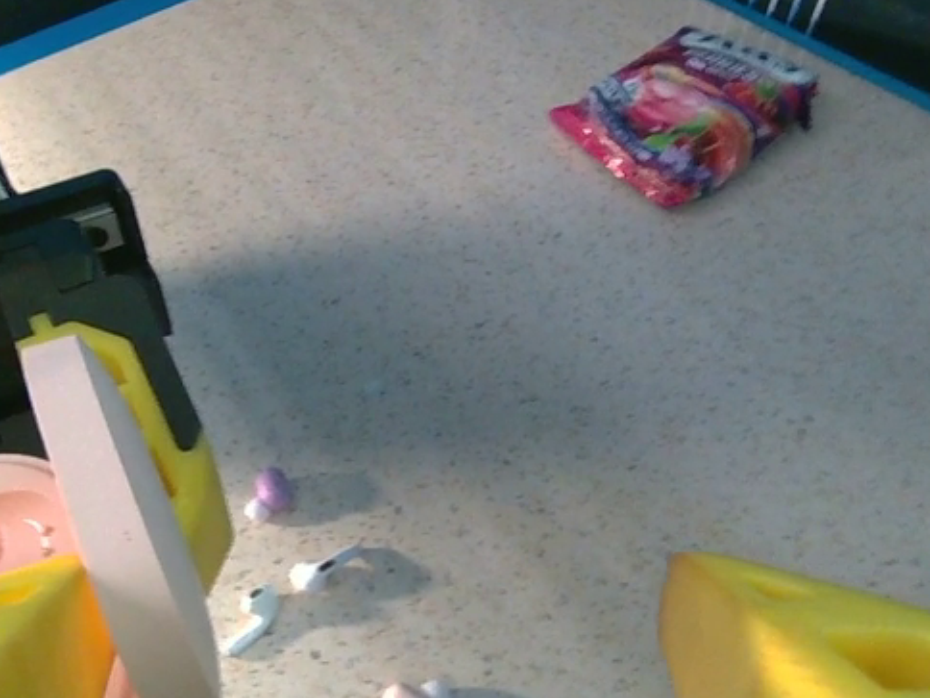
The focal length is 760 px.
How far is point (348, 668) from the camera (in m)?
0.319
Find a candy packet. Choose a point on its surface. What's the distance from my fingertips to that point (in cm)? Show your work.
Where the fingertips would meet: pixel (388, 593), depth: about 9.3 cm
Candy packet: pixel (679, 122), depth: about 46.5 cm
Ahead = object depth - fingertip depth = 46.5 - 9.3 = 37.2 cm
Right of the fingertips: about 18.6 cm
Down from the fingertips: about -15.3 cm
Total distance = sqrt(ahead^2 + right^2 + down^2) = sqrt(37.2^2 + 18.6^2 + (-15.3)^2) = 44.3 cm
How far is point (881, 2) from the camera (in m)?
0.530
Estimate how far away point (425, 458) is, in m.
0.377
